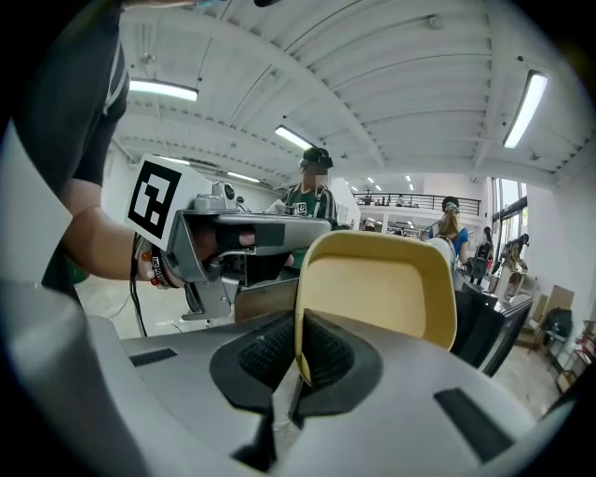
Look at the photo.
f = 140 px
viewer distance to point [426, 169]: 251 centimeters
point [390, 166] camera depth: 312 centimeters
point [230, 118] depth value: 227 centimeters
